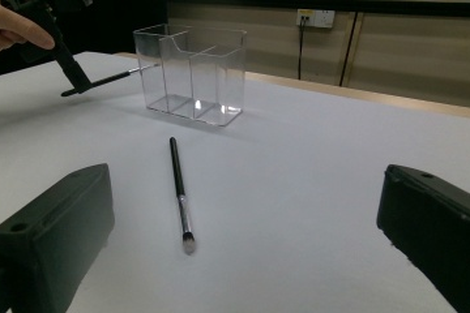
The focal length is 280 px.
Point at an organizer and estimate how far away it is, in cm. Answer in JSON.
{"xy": [191, 56], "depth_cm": 31.3}
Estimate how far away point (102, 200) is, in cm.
8.2
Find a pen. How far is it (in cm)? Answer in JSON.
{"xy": [188, 241], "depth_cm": 19.5}
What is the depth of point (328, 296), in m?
0.17
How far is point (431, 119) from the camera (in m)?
0.35
